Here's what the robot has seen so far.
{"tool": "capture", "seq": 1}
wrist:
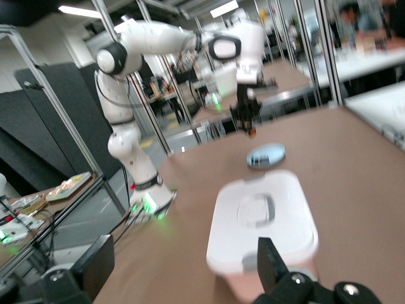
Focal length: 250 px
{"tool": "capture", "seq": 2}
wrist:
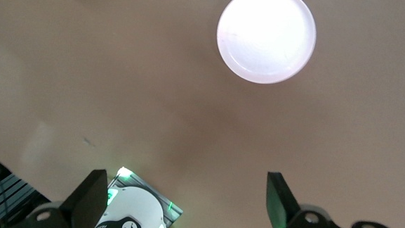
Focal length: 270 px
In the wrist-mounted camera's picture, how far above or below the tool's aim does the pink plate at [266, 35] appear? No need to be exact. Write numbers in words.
ten centimetres up
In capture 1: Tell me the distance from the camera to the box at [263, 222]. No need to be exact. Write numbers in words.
fifty-six centimetres
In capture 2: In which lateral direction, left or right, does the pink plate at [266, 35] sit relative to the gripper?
right
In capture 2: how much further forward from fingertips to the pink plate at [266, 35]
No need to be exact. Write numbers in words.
thirty-eight centimetres
